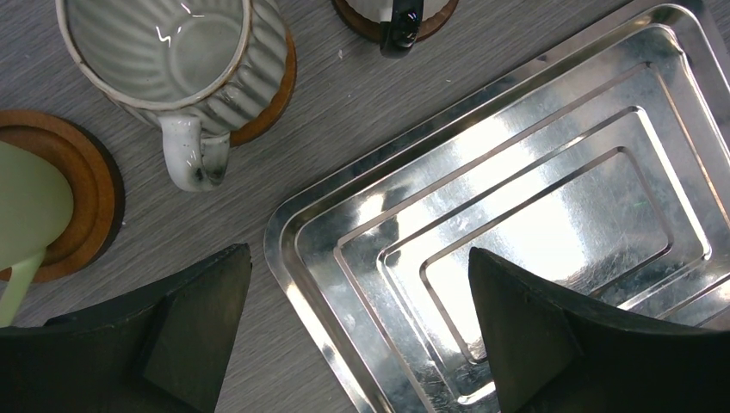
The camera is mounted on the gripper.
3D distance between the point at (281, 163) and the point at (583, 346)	214 millimetres
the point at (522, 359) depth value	99 millimetres
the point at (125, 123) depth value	244 millimetres
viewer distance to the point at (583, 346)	72 millimetres
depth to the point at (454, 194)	262 millimetres
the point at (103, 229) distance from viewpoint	236 millimetres
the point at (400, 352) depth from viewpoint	267 millimetres
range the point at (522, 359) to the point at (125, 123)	266 millimetres
